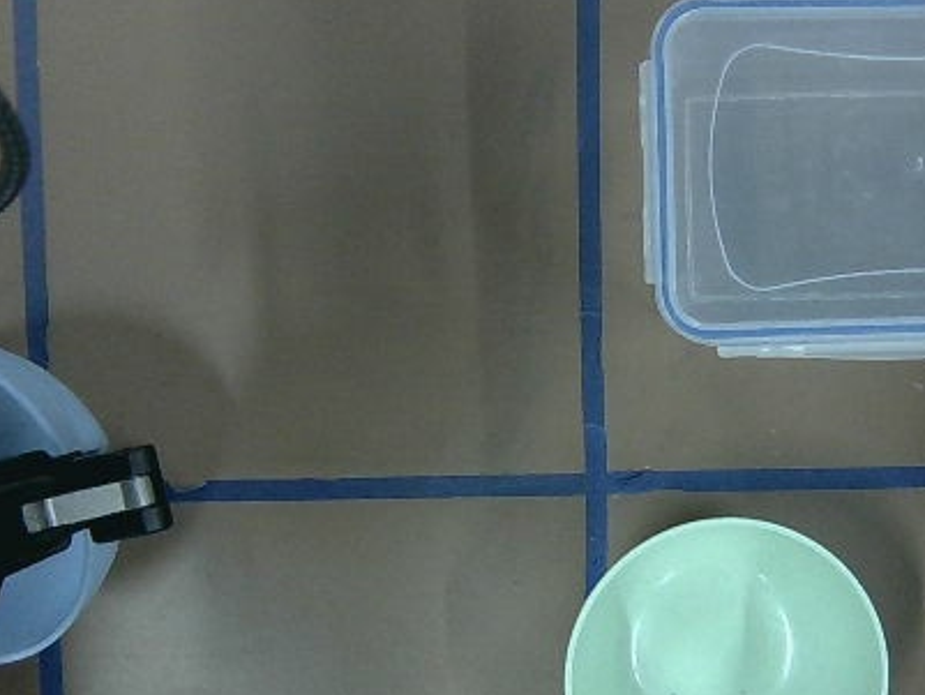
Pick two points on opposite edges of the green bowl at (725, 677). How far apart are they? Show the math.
Real size ≈ 13.2 cm
Edges: (566, 677), (886, 677)
Apparent size = 886 - 566 = 320 px
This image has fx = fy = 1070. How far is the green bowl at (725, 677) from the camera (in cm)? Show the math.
Distance from the camera = focal length × real size / apparent size = 1070 × 13.2 / 320 = 44.1 cm
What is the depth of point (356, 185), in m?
0.470
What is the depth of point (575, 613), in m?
0.491
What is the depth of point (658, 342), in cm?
48.3
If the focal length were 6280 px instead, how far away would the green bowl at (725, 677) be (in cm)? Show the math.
Distance from the camera = focal length × real size / apparent size = 6280 × 13.2 / 320 = 259.1 cm
